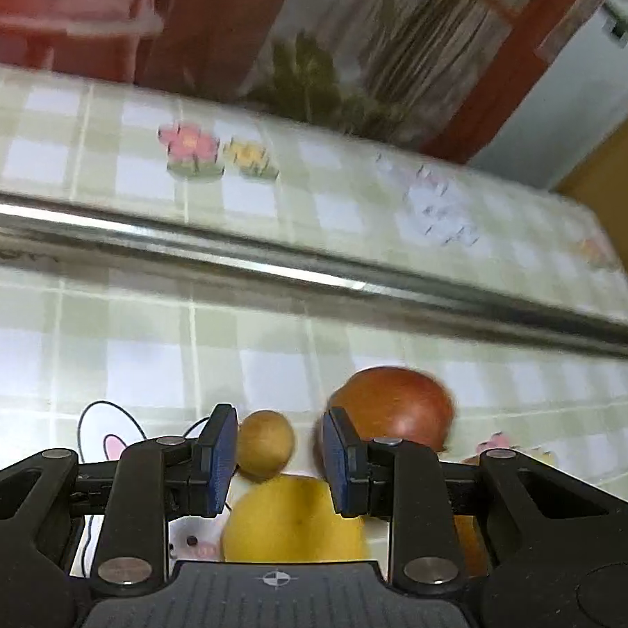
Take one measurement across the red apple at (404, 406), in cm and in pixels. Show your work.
Actual size: about 5.5 cm
Opposite edges: (332, 395), (456, 415)
Size in the image = sqrt((456 - 332)^2 + (415 - 395)^2) = 126 px
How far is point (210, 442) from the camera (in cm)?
11.4
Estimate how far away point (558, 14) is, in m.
0.530
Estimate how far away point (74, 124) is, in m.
0.290
